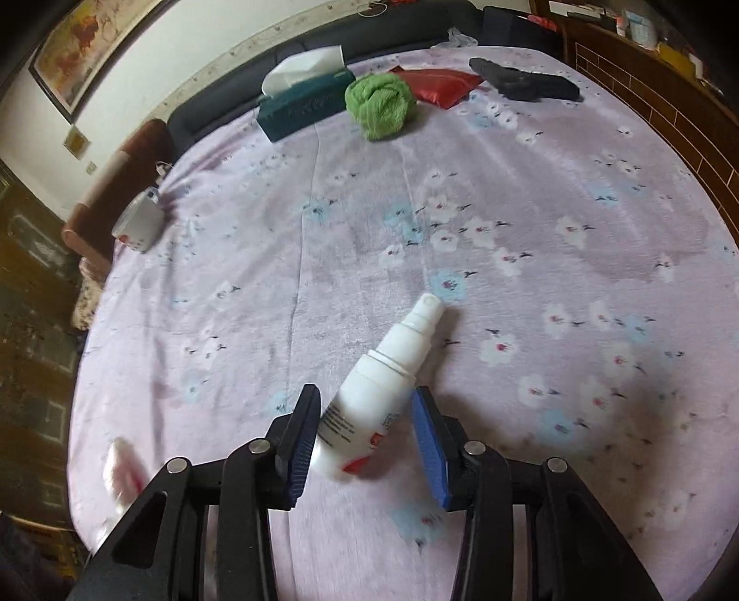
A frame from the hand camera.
The spray bottle width? Reply in plain English.
=> The spray bottle: about 2.8 cm.
Looking at this photo, what's the depth of the spray bottle? Reply in plain English.
=> 11.3 cm, roughly.
